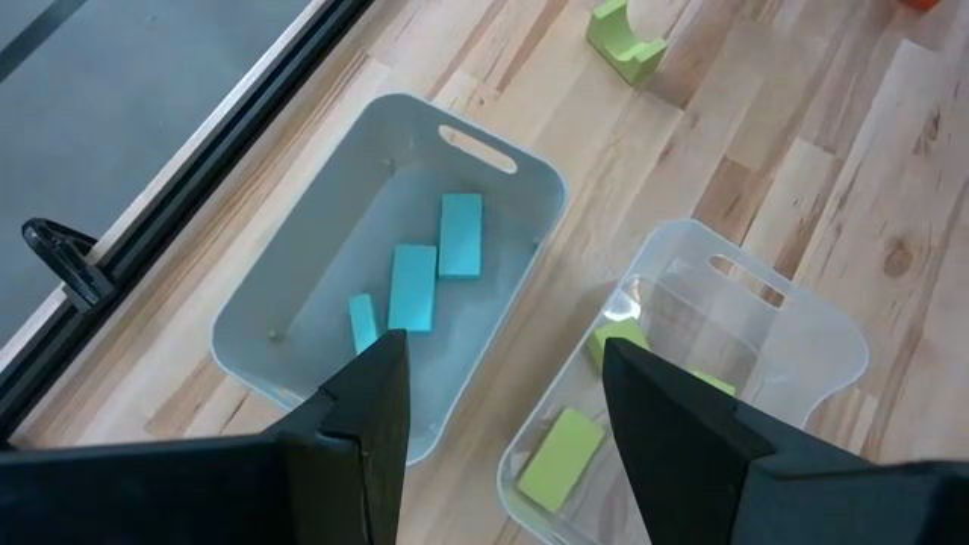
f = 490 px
To fit around the blue block located at column 459, row 265, the fingers should spread 1.1 inches.
The physical length of the blue block located at column 459, row 265 comes to roughly 2.4 inches.
The z-distance from the camera to the blue block located at column 459, row 265 is 13.5 inches.
